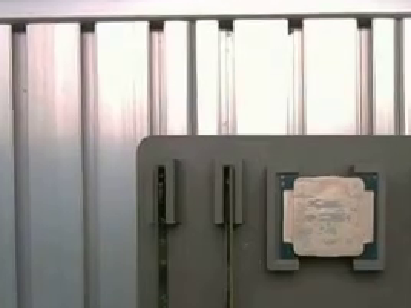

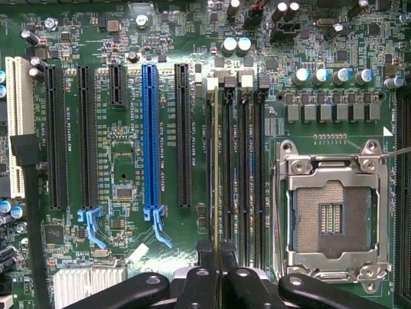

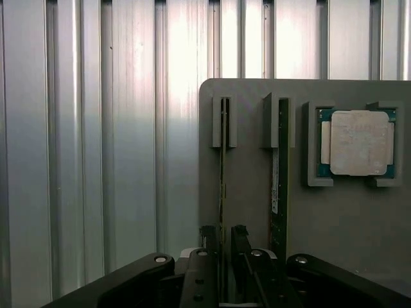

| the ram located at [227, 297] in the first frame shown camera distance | 328 mm |
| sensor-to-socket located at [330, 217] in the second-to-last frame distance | 198 mm |
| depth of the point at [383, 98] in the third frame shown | 179 mm |
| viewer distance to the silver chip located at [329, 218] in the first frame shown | 320 mm |
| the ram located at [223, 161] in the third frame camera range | 156 mm |
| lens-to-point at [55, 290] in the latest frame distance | 189 mm |
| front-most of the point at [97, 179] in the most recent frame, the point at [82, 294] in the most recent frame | the point at [82, 294] in the most recent frame |
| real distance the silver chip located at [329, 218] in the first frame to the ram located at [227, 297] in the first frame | 71 mm |
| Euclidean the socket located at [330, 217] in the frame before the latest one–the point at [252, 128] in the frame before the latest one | 77 mm |
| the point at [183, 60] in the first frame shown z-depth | 358 mm |
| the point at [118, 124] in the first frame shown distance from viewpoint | 355 mm |
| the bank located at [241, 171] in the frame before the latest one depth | 196 mm |
